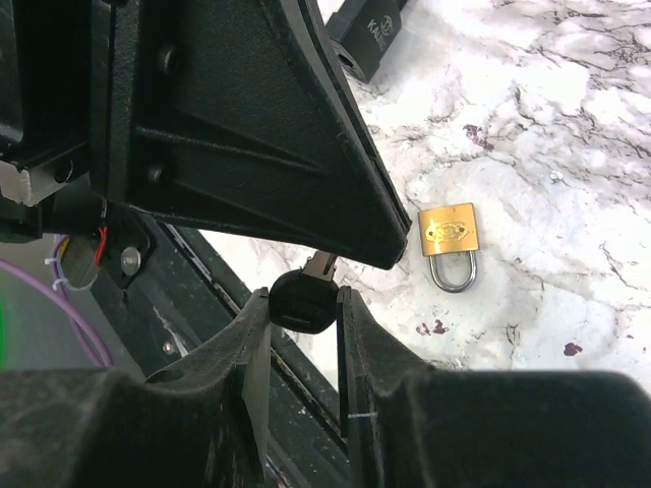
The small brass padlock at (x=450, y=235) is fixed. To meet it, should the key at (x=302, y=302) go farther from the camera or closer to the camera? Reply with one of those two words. farther
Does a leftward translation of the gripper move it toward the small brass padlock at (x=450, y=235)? no
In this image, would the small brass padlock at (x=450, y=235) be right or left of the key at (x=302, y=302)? right
